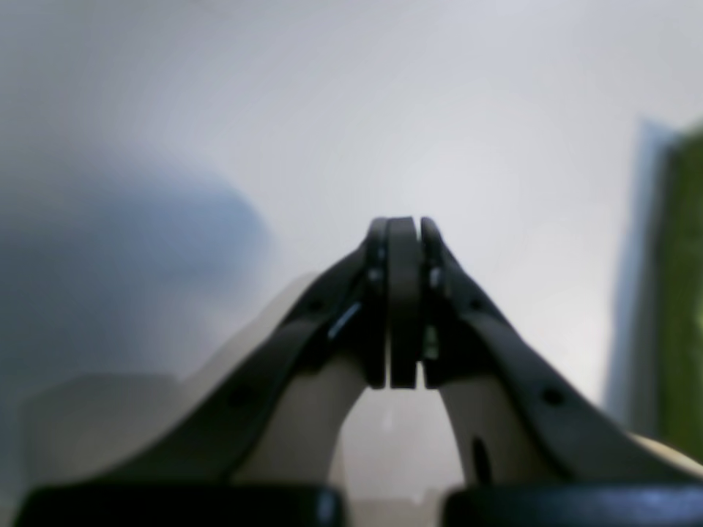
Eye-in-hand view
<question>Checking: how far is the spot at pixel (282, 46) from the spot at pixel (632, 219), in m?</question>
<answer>0.177 meters.</answer>
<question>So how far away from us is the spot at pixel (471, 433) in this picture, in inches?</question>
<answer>3.1 inches.</answer>
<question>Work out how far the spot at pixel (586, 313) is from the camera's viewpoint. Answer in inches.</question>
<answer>6.6 inches.</answer>
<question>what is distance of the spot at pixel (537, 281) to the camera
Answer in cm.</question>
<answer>16.8 centimeters.</answer>
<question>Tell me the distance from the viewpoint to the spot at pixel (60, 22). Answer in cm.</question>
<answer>17.6 centimeters.</answer>
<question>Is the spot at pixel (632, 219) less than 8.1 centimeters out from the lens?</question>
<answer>Nope.</answer>
